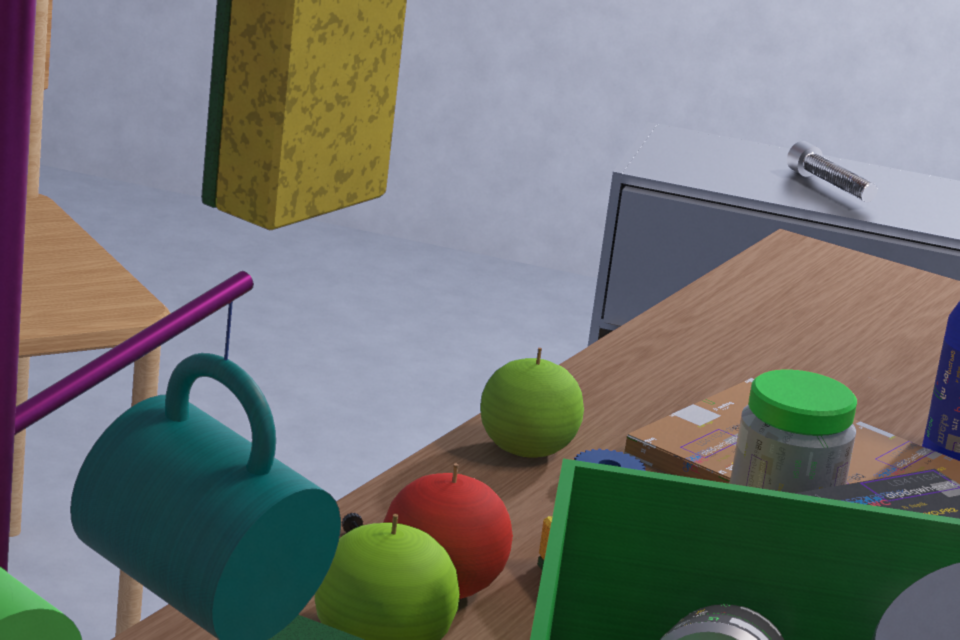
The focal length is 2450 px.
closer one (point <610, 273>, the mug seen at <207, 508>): the mug seen at <207, 508>
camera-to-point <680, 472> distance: 4.8 feet
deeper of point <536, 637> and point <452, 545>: point <452, 545>
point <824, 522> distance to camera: 3.9 feet
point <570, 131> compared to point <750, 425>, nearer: point <750, 425>
